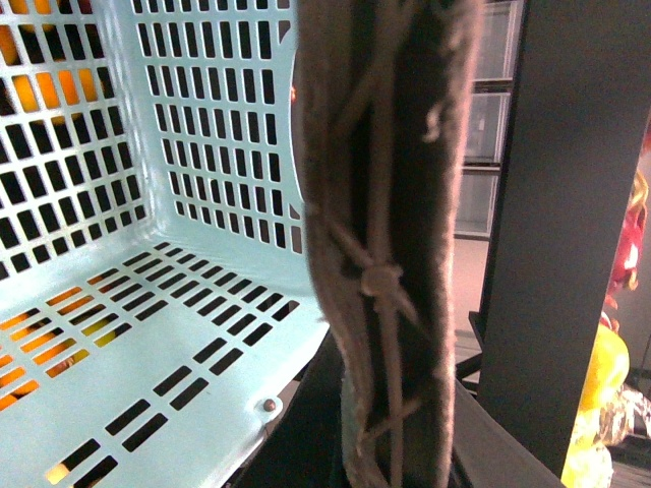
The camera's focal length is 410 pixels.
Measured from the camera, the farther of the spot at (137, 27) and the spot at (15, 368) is the spot at (137, 27).
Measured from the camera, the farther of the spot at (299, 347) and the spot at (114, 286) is the spot at (114, 286).
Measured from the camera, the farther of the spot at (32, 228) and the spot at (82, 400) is the spot at (32, 228).
